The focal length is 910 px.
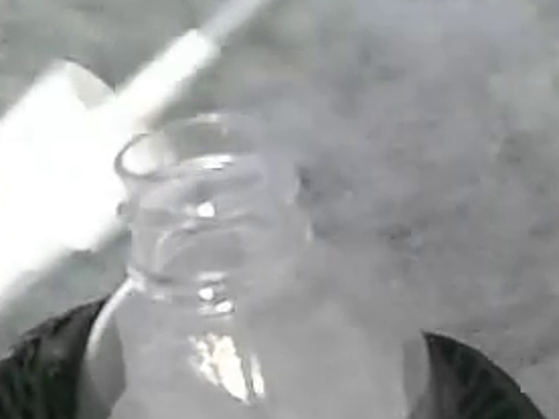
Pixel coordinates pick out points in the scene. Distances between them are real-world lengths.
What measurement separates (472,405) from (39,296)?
80 mm

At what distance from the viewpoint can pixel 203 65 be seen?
15.1cm

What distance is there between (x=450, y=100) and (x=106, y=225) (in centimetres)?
6.3

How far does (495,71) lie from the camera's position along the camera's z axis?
15.7 centimetres

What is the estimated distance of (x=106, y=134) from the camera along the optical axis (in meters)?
0.140

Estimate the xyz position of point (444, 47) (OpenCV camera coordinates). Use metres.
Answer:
(0.028, -0.028, 0.155)

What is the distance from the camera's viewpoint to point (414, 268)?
0.539 feet

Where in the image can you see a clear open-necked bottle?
[215, 243]

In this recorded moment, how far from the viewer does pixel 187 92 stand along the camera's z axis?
0.152 metres

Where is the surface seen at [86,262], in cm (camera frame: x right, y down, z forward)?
(-3.3, 0.9, 15.7)

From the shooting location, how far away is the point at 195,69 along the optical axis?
0.151 m

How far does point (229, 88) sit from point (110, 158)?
0.025 metres

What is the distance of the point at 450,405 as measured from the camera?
113 mm

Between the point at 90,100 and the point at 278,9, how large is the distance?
34 mm

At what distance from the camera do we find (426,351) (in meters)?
0.126
